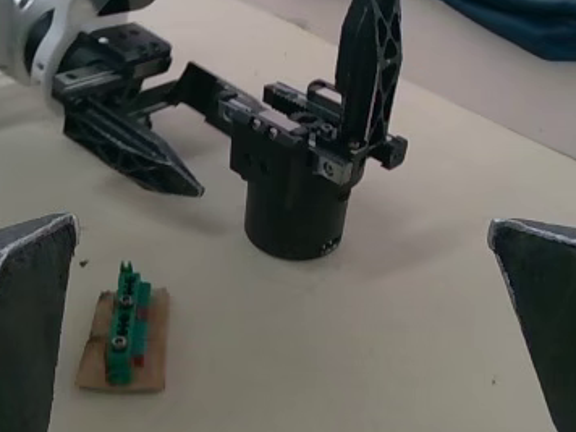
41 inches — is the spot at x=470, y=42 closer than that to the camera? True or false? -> True.
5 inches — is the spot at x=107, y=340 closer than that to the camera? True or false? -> False.
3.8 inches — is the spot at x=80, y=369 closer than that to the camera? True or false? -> False.
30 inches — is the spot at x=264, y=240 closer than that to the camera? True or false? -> True.
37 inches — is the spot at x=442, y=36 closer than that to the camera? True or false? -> True.
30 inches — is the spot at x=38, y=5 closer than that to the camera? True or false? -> True.
